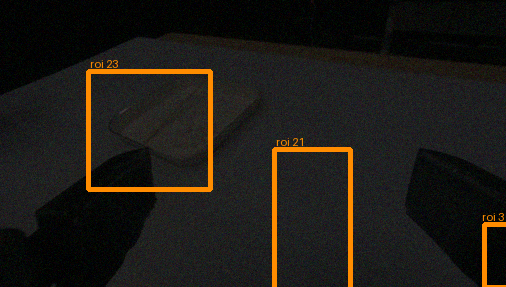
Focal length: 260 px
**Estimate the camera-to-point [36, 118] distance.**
About 388 millimeters

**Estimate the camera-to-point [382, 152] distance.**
About 245 millimeters

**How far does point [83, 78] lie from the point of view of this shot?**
About 485 millimeters

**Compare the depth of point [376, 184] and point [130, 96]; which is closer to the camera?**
Point [376, 184]

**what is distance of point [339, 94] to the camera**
About 333 millimeters

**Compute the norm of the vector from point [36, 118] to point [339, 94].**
About 442 millimeters

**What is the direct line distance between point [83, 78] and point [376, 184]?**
About 525 millimeters

